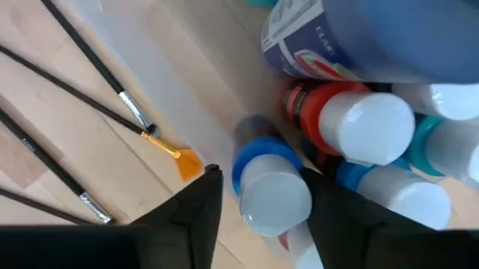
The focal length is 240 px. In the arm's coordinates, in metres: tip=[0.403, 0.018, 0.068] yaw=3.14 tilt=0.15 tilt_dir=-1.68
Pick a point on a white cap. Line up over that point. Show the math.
White cap: pixel (367, 119)
Spot straight below the gripper: (262, 176)
Gap right in the image ≈ 0.032 m
Gap up in the image ≈ 0.029 m
Image right, in the arm's axes = (cos(yaw), sin(yaw)) = (cos(3.14), sin(3.14)) = (-1.000, 0.002)
Image up, in the arm's axes = (-sin(yaw), cos(yaw)) = (-0.002, -1.000)
Move = gap right · image right + gap up · image up = 0.032 · (-1.000, 0.002) + 0.029 · (-0.002, -1.000) = (-0.032, -0.029) m
Goal = tip + move = (0.403, 0.018) + (-0.032, -0.029) = (0.371, -0.011) m
Length of the move = √((-0.032)² + (-0.029)²) = 0.043 m
Lined up already (within 0.02 m)? 0.043 ≥ 0.02, so no
